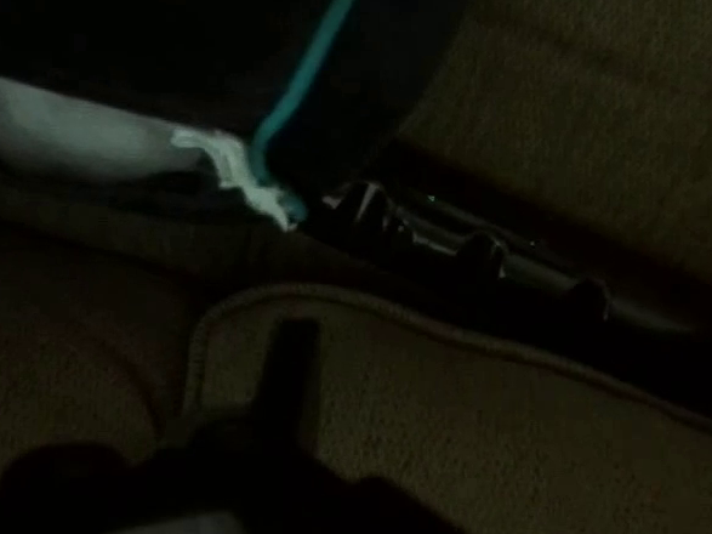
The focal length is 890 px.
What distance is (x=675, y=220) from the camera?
34.5cm

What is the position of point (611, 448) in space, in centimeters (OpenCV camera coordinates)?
(8.8, 6.2, 30.2)

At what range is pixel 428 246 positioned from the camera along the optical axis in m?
0.34

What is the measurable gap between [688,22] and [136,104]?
0.21 metres

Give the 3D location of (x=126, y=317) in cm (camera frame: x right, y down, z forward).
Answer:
(-8.6, 1.9, 33.8)

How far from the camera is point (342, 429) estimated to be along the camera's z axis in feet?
0.96

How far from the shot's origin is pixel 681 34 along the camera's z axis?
0.32m

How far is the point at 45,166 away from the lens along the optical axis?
23.5 centimetres

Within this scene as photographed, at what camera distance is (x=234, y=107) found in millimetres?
202

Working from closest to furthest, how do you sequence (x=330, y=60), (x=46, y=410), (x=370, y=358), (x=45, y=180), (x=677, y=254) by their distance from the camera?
(x=330, y=60), (x=45, y=180), (x=46, y=410), (x=370, y=358), (x=677, y=254)

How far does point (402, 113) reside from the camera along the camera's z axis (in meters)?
0.24

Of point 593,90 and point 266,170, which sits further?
point 593,90

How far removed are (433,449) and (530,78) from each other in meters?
0.14

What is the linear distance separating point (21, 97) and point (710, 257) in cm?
26.0

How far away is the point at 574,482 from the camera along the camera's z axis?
0.28 metres

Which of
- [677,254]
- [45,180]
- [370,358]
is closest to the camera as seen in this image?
[45,180]

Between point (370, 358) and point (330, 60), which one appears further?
point (370, 358)

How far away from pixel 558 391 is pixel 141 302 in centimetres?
16.3

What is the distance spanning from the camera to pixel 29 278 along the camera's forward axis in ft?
1.07

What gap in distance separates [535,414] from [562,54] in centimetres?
13.2

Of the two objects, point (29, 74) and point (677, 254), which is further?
point (677, 254)

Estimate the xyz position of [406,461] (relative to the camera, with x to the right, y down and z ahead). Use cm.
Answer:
(1.6, 6.2, 28.5)

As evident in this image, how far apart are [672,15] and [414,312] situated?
146mm
